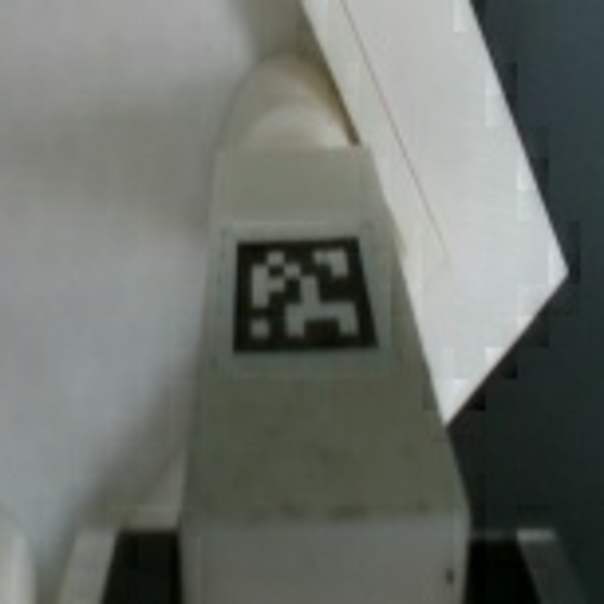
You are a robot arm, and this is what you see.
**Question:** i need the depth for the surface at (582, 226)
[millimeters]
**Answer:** 178 millimeters

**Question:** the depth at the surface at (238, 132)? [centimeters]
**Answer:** 14.7 centimeters

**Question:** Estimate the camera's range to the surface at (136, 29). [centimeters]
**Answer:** 15.0 centimeters

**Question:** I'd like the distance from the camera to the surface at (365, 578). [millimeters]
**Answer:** 71 millimeters

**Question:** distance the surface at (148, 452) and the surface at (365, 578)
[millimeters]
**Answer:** 118 millimeters

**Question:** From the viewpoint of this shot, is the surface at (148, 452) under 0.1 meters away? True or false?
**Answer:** false

